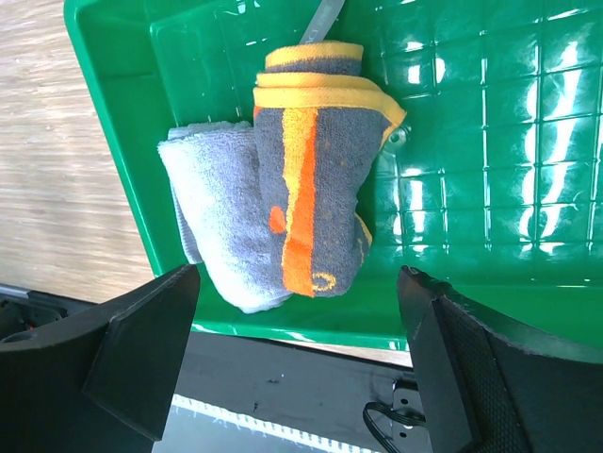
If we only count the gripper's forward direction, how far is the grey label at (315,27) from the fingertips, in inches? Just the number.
5.7
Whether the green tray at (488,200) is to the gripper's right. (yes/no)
yes
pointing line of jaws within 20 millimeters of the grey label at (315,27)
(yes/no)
no
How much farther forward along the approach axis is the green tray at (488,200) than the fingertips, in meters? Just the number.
0.083
